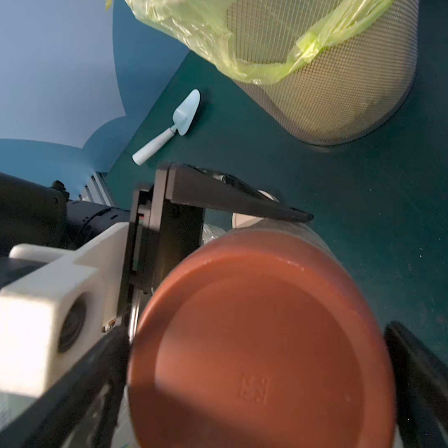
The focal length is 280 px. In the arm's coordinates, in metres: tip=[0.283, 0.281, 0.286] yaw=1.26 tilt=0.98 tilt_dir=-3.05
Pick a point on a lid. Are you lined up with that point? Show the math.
Lid: pixel (258, 351)
Going straight down, the gripper lands at: (249, 344)
Error right in the image ≈ 0.010 m
Error up in the image ≈ 0.000 m
Image right, in the arm's axes = (cos(yaw), sin(yaw)) = (cos(1.26), sin(1.26)) = (0.306, 0.952)
Image up, in the arm's axes = (-sin(yaw), cos(yaw)) = (-0.952, 0.306)
Move = error right · image right + error up · image up = 0.010 · (0.306, 0.952) + 0.000 · (-0.952, 0.306) = (0.003, 0.010) m
New position = tip + move = (0.283, 0.281) + (0.003, 0.010) = (0.286, 0.291) m
Distance to move = √(0.003² + 0.010²) = 0.010 m
Lined up (within 0.02 m)? 0.010 < 0.02, so yes
